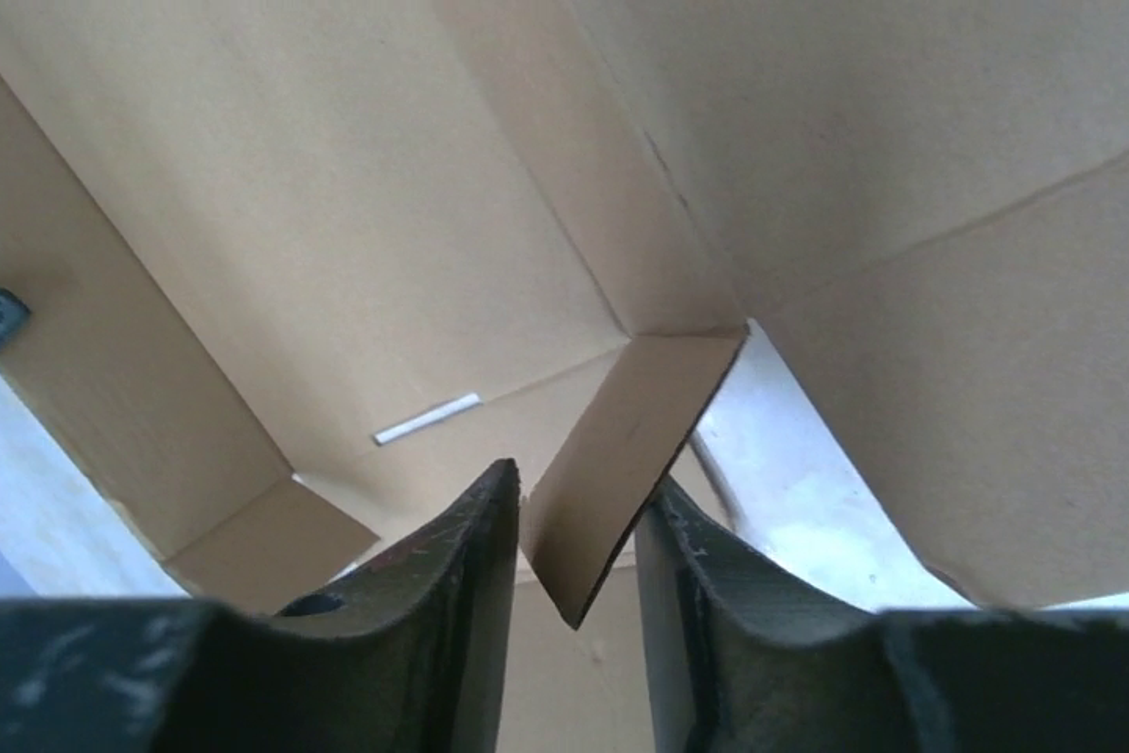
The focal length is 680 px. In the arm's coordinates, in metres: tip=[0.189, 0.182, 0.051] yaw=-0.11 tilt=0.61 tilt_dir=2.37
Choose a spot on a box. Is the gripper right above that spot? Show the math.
Box: pixel (439, 203)
Going straight down, the gripper lands at: (576, 474)
Gap right in the image ≈ -0.063 m
Gap up in the image ≈ 0.043 m
Image right, in the arm's axes = (cos(yaw), sin(yaw)) = (cos(-0.11), sin(-0.11)) = (0.994, -0.110)
Image up, in the arm's axes = (-sin(yaw), cos(yaw)) = (0.110, 0.994)
Move = gap right × image right + gap up × image up = -0.063 × (0.994, -0.110) + 0.043 × (0.110, 0.994) = (-0.058, 0.050) m
New position = tip + move = (0.189, 0.182) + (-0.058, 0.050) = (0.131, 0.232) m
Distance to move = √((-0.058)² + 0.050²) = 0.077 m
Lined up (within 0.02 m)? 0.077 ≥ 0.02, so no
